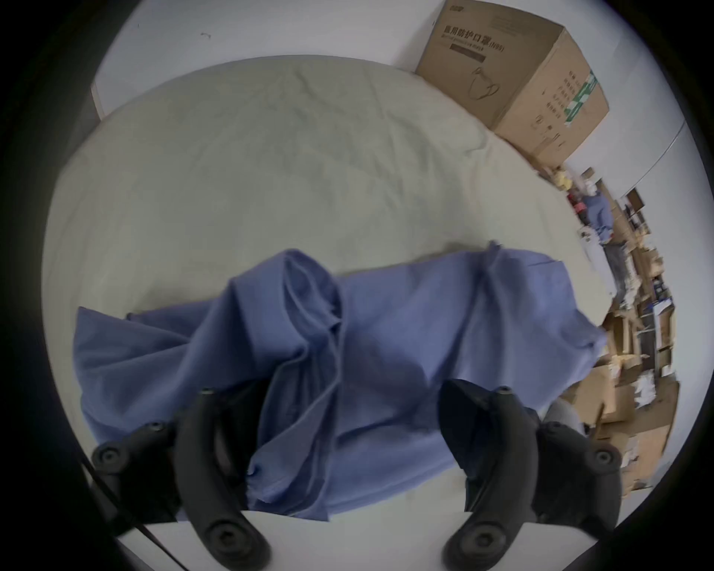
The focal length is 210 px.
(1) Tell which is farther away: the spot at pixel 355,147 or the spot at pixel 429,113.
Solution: The spot at pixel 429,113
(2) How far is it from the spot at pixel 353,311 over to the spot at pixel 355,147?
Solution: 18.2 cm
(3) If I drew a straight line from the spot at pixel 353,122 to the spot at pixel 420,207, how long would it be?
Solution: 16.2 cm
